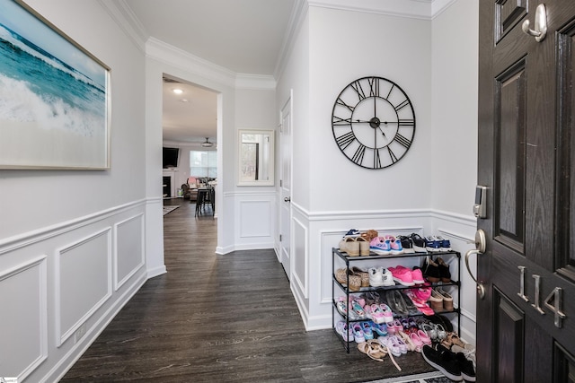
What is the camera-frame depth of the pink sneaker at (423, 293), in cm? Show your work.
Edges: (412, 293), (431, 293)
Physical size across the view ≈ 14.1 cm
Apparent size = 431 - 412 = 19 px
Focal length ≈ 250 px
Distance from the camera = focal length × physical size / apparent size = 250 × 14.1 / 19 = 185.5 cm
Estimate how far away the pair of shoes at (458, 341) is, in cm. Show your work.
Edges: (447, 333), (471, 350)
Physical size across the view ≈ 20.5 cm
Apparent size = √((471 - 447)² + (350 - 333)²) = 29 px
Distance from the camera = focal length × physical size / apparent size = 250 × 20.5 / 29 = 176.7 cm
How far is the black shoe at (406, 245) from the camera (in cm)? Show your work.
Edges: (403, 235), (409, 253)
Physical size across the view ≈ 13.8 cm
Apparent size = √((409 - 403)² + (253 - 235)²) = 19 px
Distance from the camera = focal length × physical size / apparent size = 250 × 13.8 / 19 = 181.6 cm
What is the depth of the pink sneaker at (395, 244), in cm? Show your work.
Edges: (391, 235), (396, 254)
Physical size across the view ≈ 14.2 cm
Apparent size = √((396 - 391)² + (254 - 235)²) = 20 px
Distance from the camera = focal length × physical size / apparent size = 250 × 14.2 / 20 = 177.5 cm
